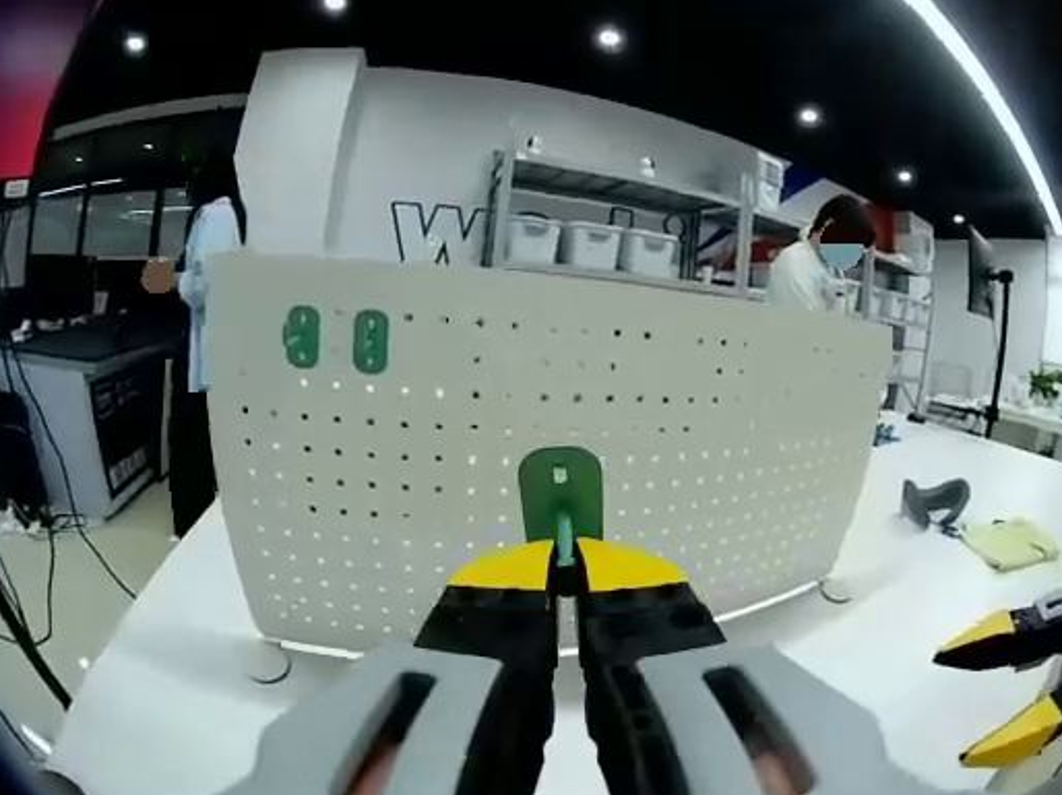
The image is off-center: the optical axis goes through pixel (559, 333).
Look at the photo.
Measured from the camera, what are the coordinates of the green hook assembly along x right, y down, z forward? Please use cm. 0.1, 4.6, 12.1
